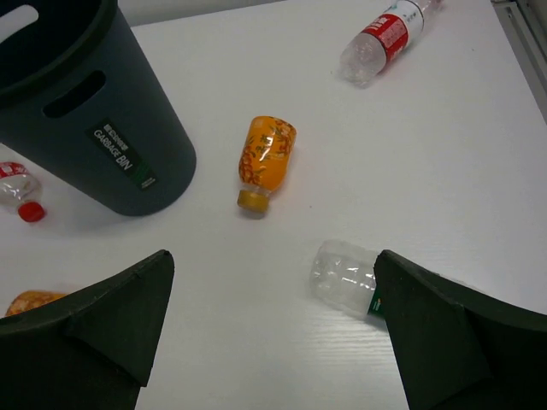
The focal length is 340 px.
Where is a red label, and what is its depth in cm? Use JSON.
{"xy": [388, 27], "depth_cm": 47.3}
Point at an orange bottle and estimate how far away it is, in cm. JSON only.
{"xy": [270, 138], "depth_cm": 41.4}
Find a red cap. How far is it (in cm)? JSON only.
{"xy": [31, 211], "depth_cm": 47.6}
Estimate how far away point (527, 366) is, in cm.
6.0
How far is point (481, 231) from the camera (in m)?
0.389
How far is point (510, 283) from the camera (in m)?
0.359
